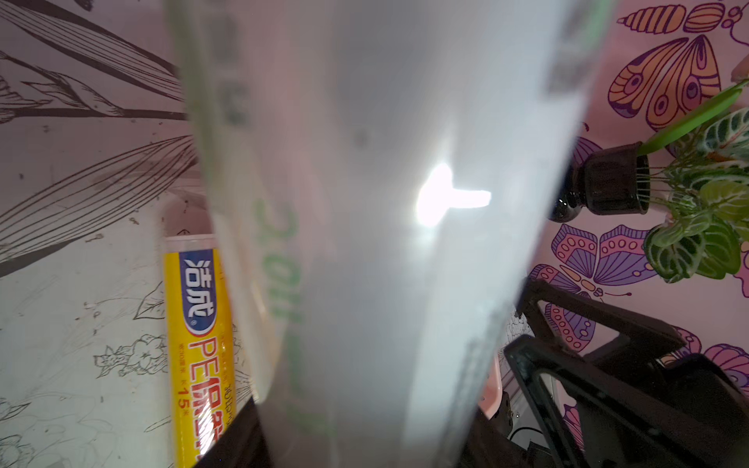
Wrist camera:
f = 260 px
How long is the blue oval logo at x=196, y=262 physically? approximately 52 millimeters
